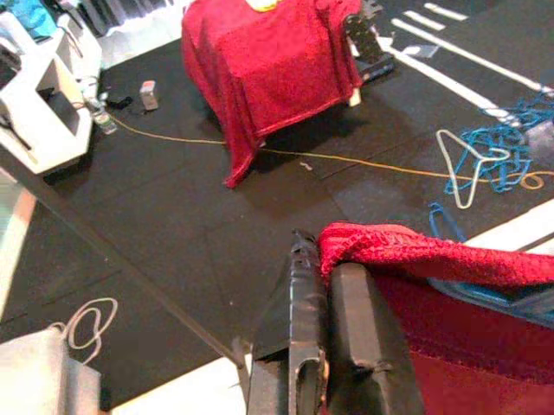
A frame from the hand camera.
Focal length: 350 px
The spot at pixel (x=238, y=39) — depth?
111.5 centimeters
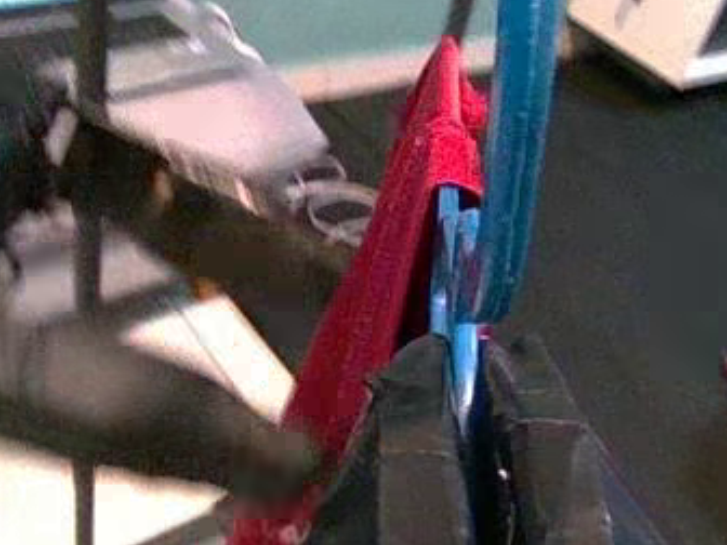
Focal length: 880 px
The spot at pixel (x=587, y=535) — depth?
7.0 centimeters
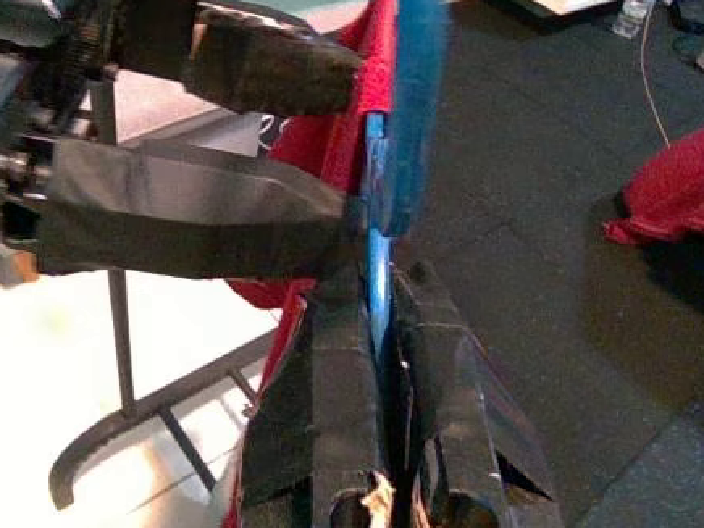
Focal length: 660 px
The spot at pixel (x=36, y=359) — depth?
96.2 centimeters
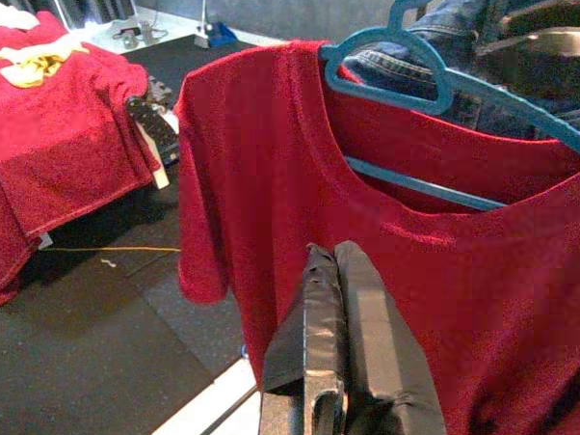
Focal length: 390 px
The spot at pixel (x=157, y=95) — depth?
117.4 centimeters
